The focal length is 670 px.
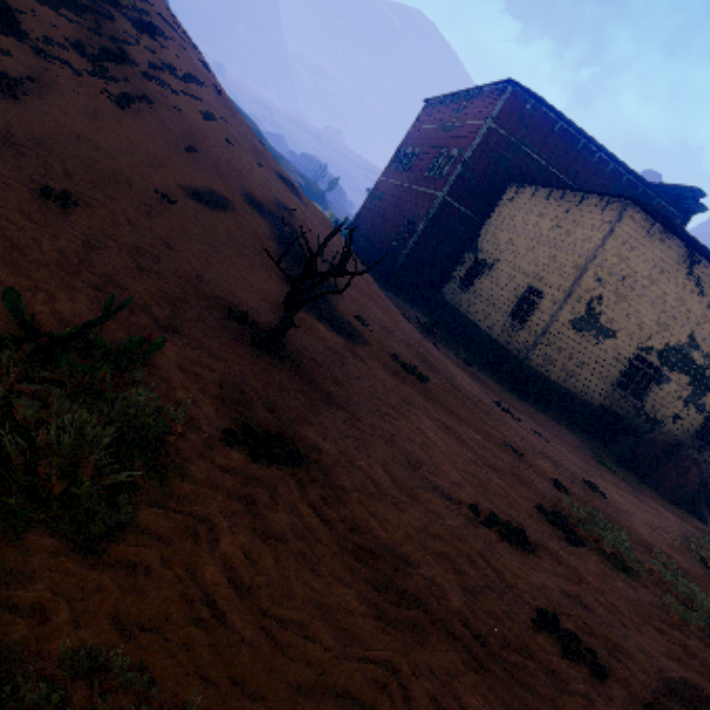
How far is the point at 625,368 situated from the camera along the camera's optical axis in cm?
2174

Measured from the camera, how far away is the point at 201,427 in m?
5.56

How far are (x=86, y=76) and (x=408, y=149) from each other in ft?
97.4

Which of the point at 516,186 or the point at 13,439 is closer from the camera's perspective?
the point at 13,439

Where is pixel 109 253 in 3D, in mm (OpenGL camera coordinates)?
(-3004, 1297, -8588)

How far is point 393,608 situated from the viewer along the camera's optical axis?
4620 mm

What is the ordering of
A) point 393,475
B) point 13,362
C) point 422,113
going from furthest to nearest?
point 422,113 → point 393,475 → point 13,362

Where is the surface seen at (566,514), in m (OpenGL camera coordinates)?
(3.14, -2.31, -9.71)

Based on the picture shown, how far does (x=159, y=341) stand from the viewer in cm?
552

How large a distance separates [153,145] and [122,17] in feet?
18.7

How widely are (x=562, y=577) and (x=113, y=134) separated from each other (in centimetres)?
1156

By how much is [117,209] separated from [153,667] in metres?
8.94

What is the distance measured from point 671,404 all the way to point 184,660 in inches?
891

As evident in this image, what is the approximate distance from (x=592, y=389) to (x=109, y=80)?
16658 mm

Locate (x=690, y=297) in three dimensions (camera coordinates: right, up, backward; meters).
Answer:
(11.31, 1.96, -21.35)

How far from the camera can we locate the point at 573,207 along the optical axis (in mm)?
23090

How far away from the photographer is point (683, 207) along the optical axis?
3334 centimetres

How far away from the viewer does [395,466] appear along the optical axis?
24.2 feet

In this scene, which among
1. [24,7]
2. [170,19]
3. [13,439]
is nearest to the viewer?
[13,439]

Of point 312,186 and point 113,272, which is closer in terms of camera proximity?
point 113,272

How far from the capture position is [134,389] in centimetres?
508

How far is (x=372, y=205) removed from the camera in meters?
43.0

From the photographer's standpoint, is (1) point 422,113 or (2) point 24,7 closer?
(2) point 24,7
